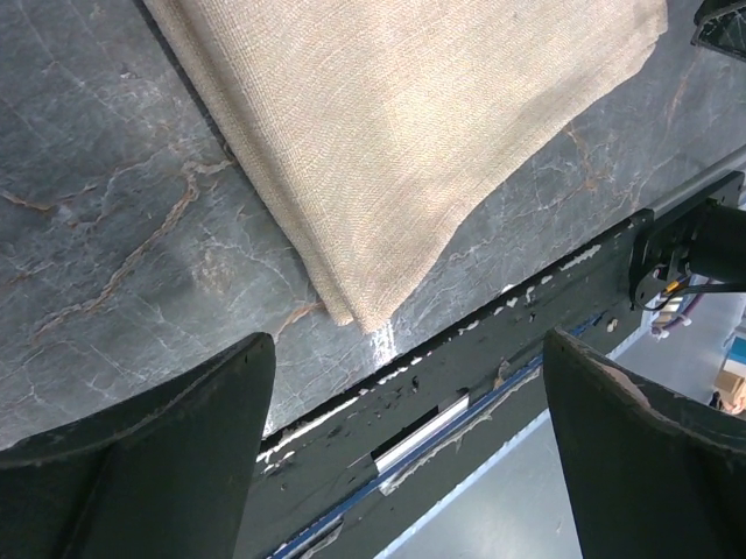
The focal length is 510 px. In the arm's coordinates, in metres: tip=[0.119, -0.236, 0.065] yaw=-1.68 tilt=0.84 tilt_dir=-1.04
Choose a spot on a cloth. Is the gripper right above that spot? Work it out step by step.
Cloth: pixel (385, 104)
Spot straight below the gripper: (309, 287)
Error right in the picture ~ 0.035 m
Error up in the picture ~ 0.062 m
Picture right, in the arm's axes = (cos(yaw), sin(yaw)) = (cos(-1.68), sin(-1.68)) = (-0.109, -0.994)
Picture up, in the arm's axes = (-sin(yaw), cos(yaw)) = (0.994, -0.109)
Move = error right * picture right + error up * picture up = 0.035 * (-0.109, -0.994) + 0.062 * (0.994, -0.109) = (0.058, -0.042) m
New position = tip + move = (0.119, -0.236) + (0.058, -0.042) = (0.177, -0.278) m
Distance to move = sqrt(0.058**2 + (-0.042)**2) = 0.072 m
Lined up (within 0.02 m)? 0.072 >= 0.02, so no
